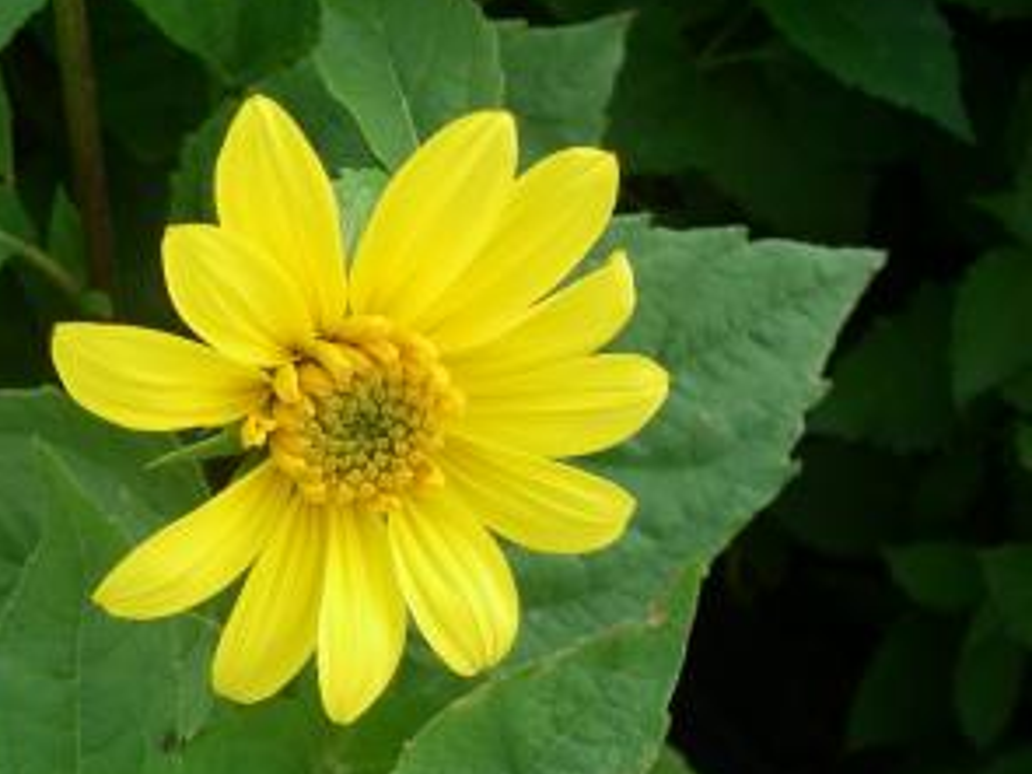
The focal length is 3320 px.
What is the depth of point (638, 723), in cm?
34.7
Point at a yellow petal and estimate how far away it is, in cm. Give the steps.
Location: (281, 201)
Edges: (239, 110), (337, 320)
Size in the image = sqrt((337 - 239)^2 + (320 - 110)^2) = 232 px
True size: about 2.5 cm
Depth = focal length * true size / size in the image = 3320 * 2.5 / 232 = 35.8 cm
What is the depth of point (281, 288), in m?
0.359
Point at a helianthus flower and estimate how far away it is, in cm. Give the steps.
Location: (376, 401)
Edges: (215, 681), (578, 148)
Size in the image = sqrt((578 - 215)^2 + (681 - 148)^2) = 645 px
True size: about 7.2 cm
Depth = focal length * true size / size in the image = 3320 * 7.2 / 645 = 37.1 cm
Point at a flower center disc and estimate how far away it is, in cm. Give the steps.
Location: (362, 415)
Edges: (292, 478), (435, 348)
Size in the image = sqrt((435 - 292)^2 + (478 - 348)^2) = 193 px
True size: about 2.2 cm
Depth = focal length * true size / size in the image = 3320 * 2.2 / 193 = 37.8 cm
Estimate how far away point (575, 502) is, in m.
0.371
